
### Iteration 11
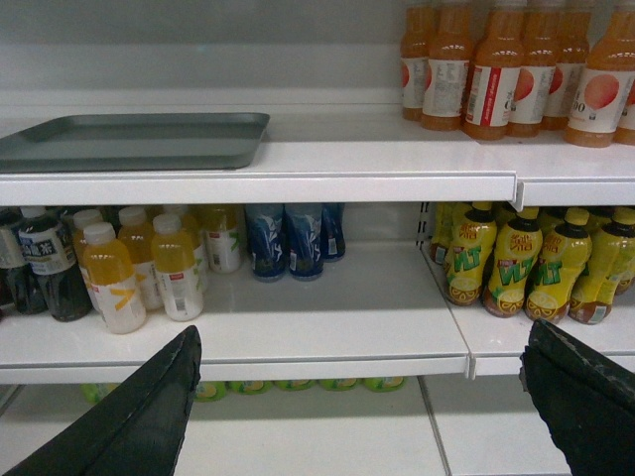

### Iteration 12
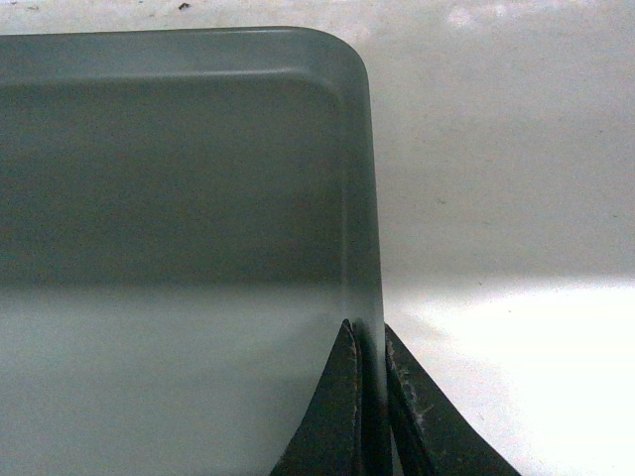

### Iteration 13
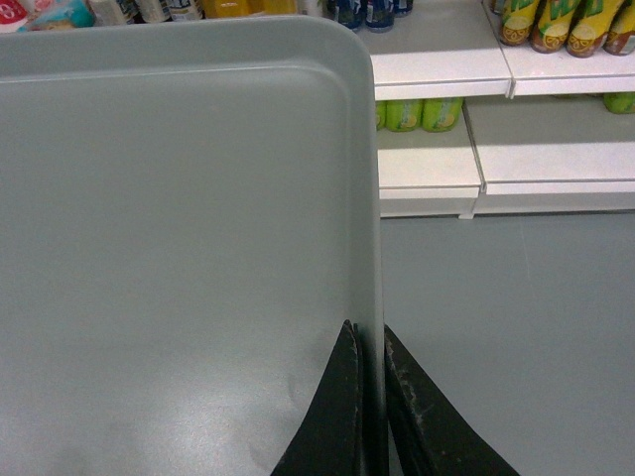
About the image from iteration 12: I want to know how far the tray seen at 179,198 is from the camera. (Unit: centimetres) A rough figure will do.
About 14 centimetres.

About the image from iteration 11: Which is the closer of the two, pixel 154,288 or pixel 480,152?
Pixel 480,152.

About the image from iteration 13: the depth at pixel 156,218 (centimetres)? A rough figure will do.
About 12 centimetres.

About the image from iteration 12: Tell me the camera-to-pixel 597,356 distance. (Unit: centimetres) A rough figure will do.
About 12 centimetres.

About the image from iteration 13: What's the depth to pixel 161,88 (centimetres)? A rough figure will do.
About 16 centimetres.

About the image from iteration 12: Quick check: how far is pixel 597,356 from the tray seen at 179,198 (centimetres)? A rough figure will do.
About 14 centimetres.

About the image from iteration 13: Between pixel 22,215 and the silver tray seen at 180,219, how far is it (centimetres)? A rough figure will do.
About 6 centimetres.

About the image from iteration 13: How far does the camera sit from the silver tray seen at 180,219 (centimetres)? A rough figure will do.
About 12 centimetres.

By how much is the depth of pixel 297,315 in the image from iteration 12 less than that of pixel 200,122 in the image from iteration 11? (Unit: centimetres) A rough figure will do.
56 centimetres.

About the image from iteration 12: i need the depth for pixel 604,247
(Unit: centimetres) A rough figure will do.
About 14 centimetres.

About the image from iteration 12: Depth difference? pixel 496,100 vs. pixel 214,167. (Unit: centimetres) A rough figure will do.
About 4 centimetres.

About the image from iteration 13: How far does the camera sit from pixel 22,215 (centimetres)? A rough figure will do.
About 13 centimetres.

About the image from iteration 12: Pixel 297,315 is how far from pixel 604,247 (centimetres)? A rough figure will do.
About 11 centimetres.

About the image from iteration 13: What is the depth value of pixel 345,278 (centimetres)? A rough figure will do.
About 11 centimetres.

